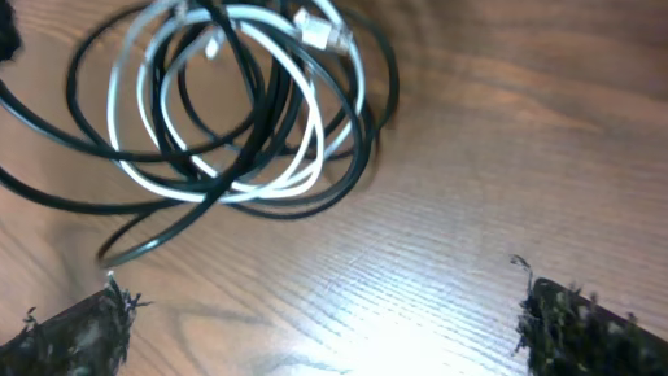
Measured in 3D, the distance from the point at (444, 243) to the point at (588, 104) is 10.8 centimeters.
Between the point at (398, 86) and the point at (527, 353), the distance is 21.5 centimeters.
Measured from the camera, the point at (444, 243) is 26.0 centimeters away.
